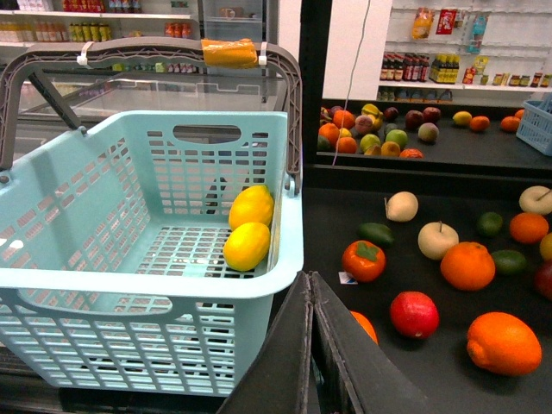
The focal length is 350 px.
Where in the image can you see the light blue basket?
(130, 285)

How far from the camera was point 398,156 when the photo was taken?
3.972ft

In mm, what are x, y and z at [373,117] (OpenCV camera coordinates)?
(455, -432, 1588)

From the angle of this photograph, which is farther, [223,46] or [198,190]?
[198,190]

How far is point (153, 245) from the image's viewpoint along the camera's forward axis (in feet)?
1.773

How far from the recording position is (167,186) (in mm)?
565

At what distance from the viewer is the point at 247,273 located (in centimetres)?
48.3

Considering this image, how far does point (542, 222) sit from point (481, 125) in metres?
0.906

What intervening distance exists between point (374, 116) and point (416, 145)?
0.317m

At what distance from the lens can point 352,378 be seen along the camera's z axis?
0.206 ft

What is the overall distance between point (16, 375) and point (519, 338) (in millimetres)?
644

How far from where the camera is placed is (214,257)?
0.519m

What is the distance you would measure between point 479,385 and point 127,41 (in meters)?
0.631

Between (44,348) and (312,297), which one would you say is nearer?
(312,297)

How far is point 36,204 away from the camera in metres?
0.348

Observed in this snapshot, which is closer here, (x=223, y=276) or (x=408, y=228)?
(x=223, y=276)

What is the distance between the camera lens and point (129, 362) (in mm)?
299

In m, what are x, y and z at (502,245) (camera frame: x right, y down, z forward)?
(0.547, 0.082, 0.823)
